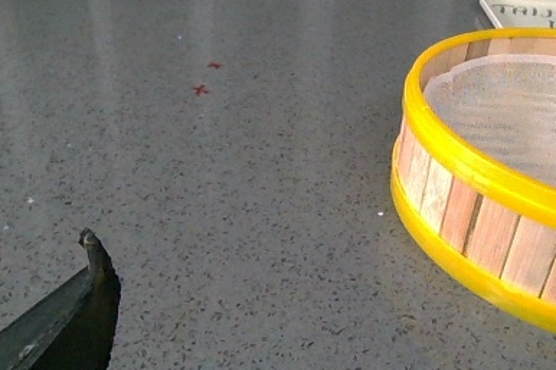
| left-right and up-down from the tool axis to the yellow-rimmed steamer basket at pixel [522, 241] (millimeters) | 83 right, 80 down |
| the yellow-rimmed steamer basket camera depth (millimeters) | 239 |
